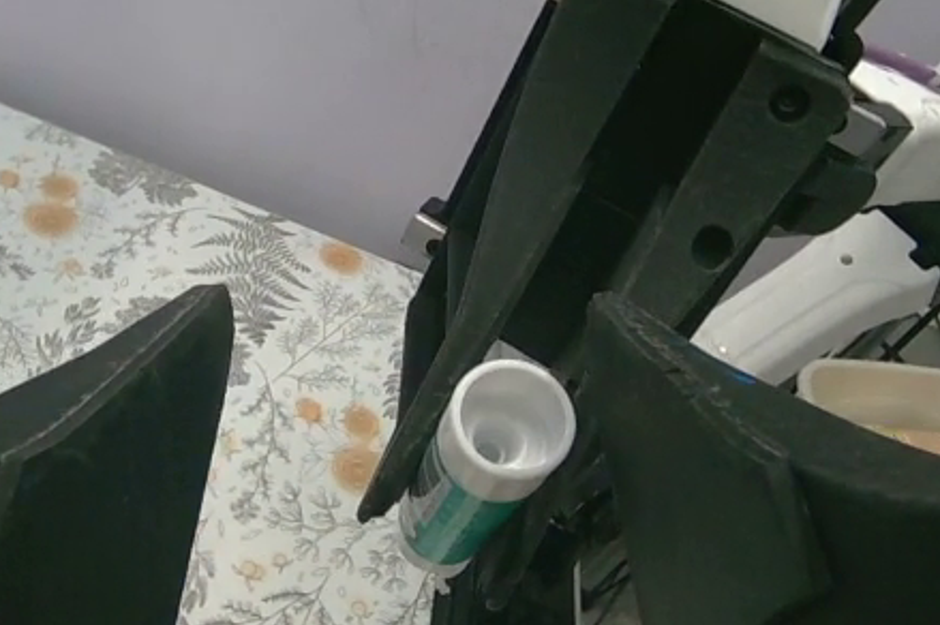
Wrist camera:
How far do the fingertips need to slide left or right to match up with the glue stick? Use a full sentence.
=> The sideways correction needed to align the end effector with the glue stick is 17 mm right.
